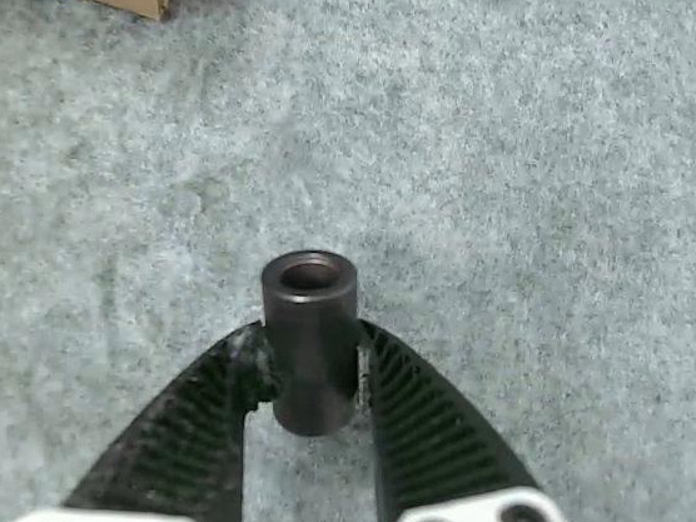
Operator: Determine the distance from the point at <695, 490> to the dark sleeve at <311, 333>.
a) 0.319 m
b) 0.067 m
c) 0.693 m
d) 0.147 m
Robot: d) 0.147 m
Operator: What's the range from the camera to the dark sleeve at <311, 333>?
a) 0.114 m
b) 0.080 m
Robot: a) 0.114 m
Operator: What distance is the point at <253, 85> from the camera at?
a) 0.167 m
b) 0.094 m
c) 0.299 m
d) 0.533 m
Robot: a) 0.167 m
